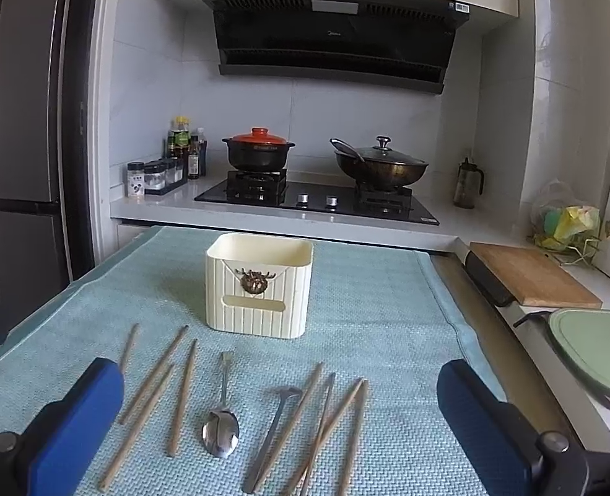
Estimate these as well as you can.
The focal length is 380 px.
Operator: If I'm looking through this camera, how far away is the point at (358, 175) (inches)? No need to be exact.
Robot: 47 inches
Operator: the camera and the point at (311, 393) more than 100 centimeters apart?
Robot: no
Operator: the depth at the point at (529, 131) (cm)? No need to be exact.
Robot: 97 centimeters
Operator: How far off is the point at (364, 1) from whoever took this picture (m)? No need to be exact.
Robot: 1.01 meters
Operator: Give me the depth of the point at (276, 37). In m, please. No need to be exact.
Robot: 1.23 meters
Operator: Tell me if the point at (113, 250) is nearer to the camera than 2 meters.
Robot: yes
